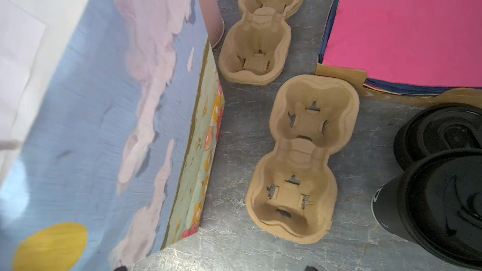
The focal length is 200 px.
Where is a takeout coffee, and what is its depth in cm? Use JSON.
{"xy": [449, 208], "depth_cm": 15.6}
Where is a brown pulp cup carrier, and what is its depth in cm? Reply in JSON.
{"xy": [298, 163], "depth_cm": 27.4}
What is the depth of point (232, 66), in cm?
34.4
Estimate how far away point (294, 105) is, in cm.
31.9
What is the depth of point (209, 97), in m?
0.262
